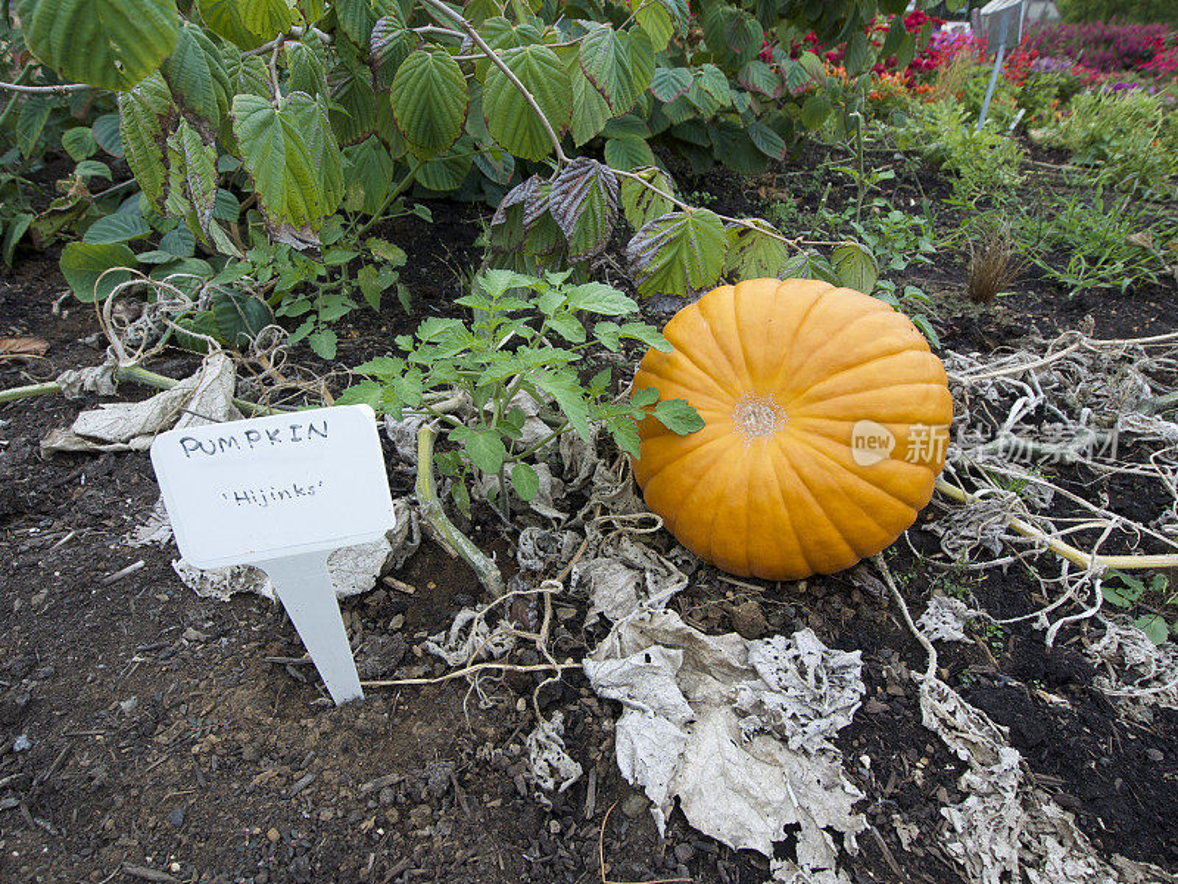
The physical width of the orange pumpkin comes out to 21.4 centimeters.
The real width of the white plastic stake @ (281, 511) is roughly 11.5 centimeters.
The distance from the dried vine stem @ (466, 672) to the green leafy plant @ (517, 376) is 19.5 centimeters.
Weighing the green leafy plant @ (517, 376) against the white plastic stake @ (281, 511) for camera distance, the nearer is the white plastic stake.
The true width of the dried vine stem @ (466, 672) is 0.6 centimeters.
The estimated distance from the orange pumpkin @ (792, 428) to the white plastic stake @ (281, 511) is 35.6 centimeters.
